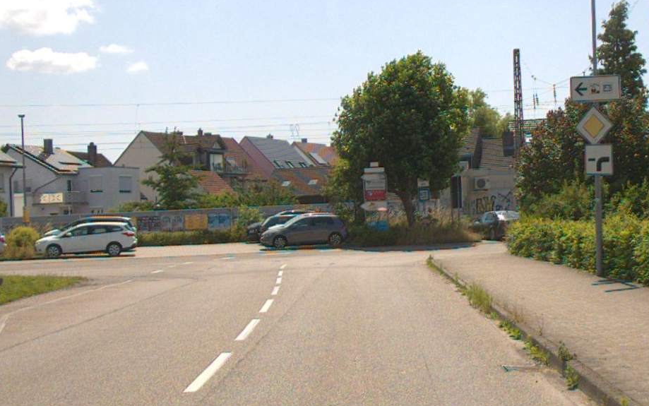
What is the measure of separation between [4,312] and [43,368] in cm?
1117

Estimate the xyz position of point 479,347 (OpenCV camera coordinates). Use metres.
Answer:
(1.83, 1.63, 13.37)

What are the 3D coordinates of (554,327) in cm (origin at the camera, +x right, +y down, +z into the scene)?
(279, 145, 1369)

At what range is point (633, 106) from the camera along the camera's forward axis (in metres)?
36.0

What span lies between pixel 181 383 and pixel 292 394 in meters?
1.52

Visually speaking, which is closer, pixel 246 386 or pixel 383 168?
pixel 246 386

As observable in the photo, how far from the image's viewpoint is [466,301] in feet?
66.1

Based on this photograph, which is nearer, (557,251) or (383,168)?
(557,251)

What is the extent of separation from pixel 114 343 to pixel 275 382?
18.5 feet

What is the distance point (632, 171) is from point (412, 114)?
19829mm

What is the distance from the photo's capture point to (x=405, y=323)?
54.4ft

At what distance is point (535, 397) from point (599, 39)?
34.3 metres

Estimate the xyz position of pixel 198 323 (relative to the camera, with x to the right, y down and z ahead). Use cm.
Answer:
(-197, 181, 1807)

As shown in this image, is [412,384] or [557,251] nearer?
[412,384]

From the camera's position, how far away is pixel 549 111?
126 feet

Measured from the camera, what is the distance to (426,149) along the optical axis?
54782 millimetres

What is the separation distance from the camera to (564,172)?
37.3 meters

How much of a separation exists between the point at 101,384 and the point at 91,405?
1.56 meters

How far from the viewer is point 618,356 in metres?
10.8

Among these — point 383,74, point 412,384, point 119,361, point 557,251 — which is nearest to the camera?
point 412,384

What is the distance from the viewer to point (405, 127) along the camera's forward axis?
5499 cm

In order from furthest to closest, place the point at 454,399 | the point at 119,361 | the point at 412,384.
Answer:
the point at 119,361 → the point at 412,384 → the point at 454,399

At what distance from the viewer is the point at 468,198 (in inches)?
2497
